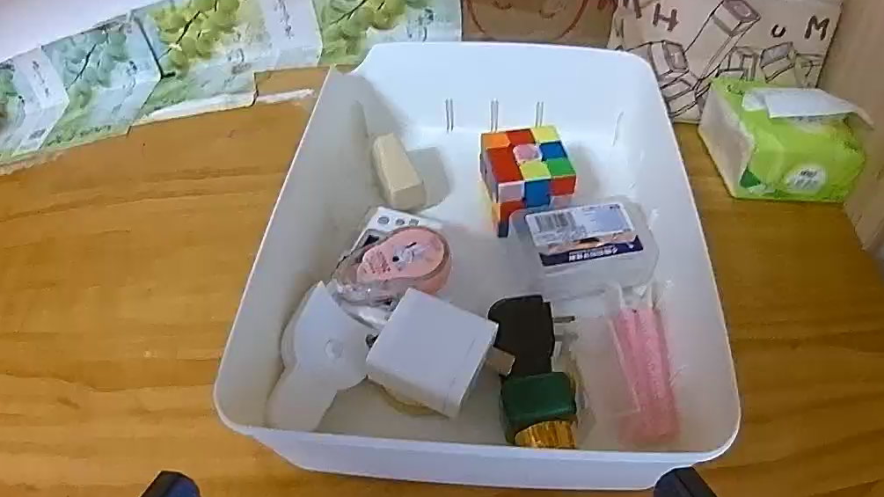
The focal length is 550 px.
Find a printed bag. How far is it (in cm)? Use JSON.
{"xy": [730, 36], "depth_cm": 36.0}
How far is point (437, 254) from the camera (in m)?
0.323
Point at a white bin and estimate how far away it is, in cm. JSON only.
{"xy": [704, 260], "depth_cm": 25.7}
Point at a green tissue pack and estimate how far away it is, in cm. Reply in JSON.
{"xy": [787, 150], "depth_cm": 34.1}
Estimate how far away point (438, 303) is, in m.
0.299
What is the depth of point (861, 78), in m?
0.320
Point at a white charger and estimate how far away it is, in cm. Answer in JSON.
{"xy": [433, 353], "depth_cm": 28.5}
